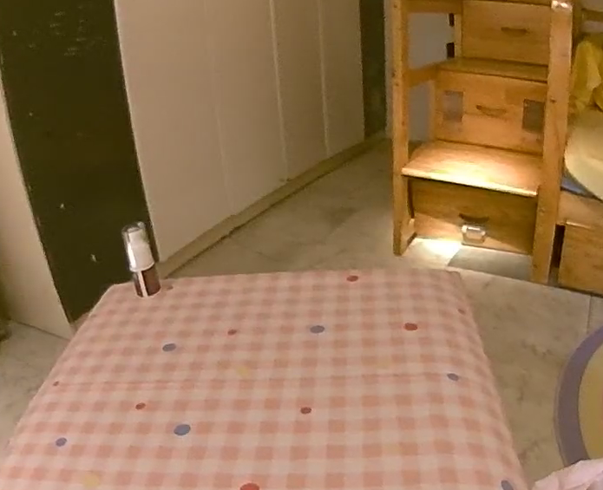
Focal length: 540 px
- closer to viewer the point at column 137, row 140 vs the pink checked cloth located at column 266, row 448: the pink checked cloth located at column 266, row 448
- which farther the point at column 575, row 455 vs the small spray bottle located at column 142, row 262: the point at column 575, row 455
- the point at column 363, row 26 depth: 253.6 centimetres
